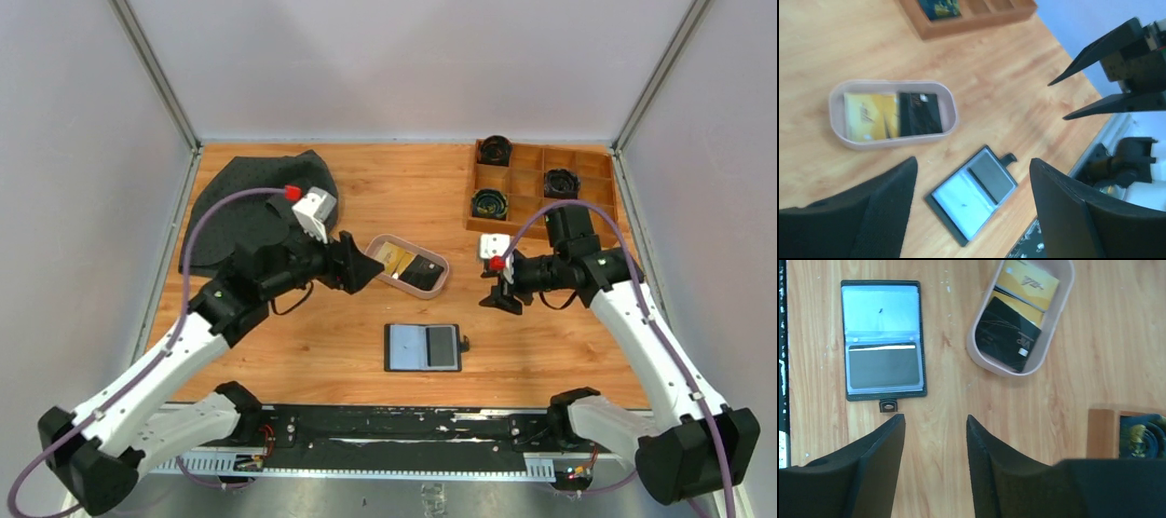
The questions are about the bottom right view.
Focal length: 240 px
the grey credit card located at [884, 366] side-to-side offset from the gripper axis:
2.7 inches to the left
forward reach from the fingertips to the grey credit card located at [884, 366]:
5.3 inches
